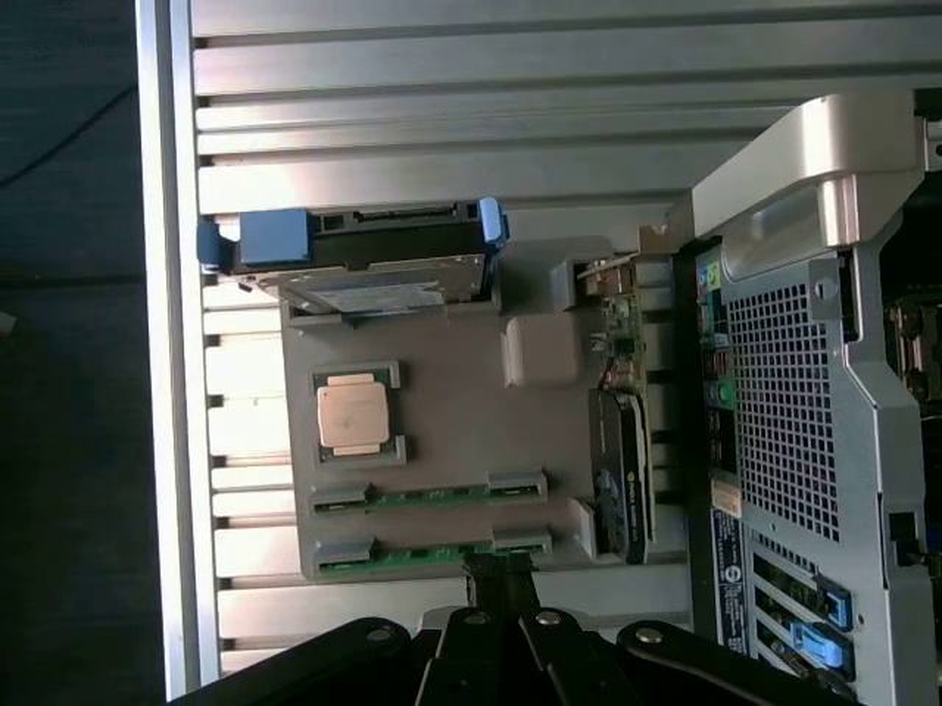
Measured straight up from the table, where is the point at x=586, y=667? Its height is 29.3 cm.
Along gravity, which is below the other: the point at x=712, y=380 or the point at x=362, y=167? The point at x=362, y=167 is lower.
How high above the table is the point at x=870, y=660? Its height is 15.6 cm.
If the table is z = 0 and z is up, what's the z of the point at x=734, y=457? It's 5.1 cm up.
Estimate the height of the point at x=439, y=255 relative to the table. It's 15.6 cm up.
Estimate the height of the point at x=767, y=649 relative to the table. Its height is 3.8 cm.
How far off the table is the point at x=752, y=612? It's 2.4 cm up.
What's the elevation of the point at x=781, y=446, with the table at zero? It's 10.2 cm up.
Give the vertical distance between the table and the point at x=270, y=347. Its height is 0.0 cm.
